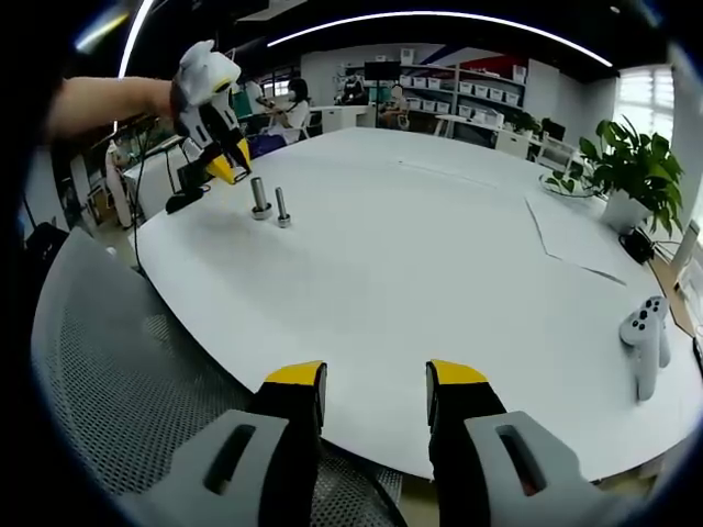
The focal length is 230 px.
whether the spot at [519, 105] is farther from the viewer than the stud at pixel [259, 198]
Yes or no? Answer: Yes.
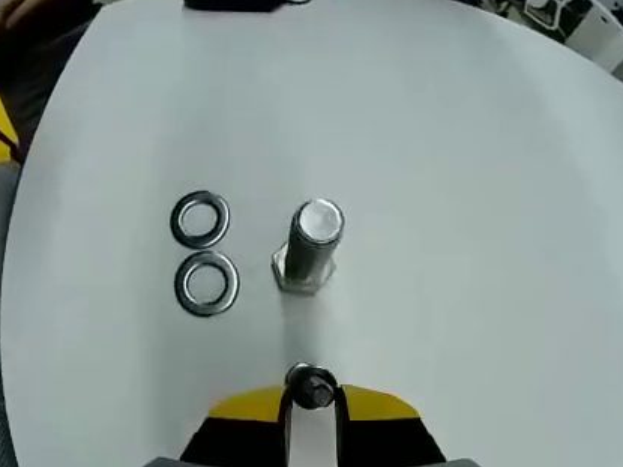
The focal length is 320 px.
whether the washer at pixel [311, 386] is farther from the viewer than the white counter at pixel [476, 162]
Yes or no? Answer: No.
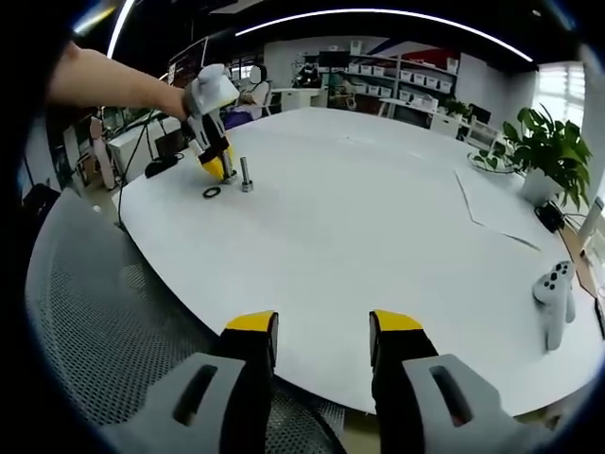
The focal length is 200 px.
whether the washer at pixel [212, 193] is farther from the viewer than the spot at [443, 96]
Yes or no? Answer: No.
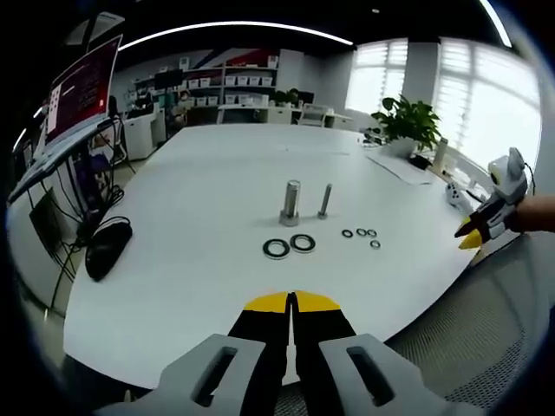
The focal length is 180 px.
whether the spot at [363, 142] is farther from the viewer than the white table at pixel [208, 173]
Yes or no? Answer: Yes.
